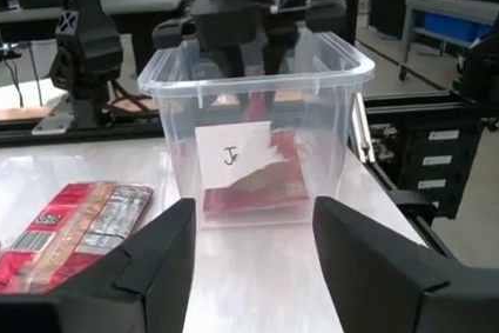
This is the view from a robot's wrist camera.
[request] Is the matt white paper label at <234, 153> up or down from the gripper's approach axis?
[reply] Move the gripper down.
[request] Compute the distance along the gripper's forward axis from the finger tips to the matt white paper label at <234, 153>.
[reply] The matt white paper label at <234, 153>: 7.8 in.
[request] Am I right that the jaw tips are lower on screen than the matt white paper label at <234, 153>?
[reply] Yes.
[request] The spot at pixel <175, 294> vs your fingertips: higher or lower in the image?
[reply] The spot at pixel <175, 294> is lower in the image.
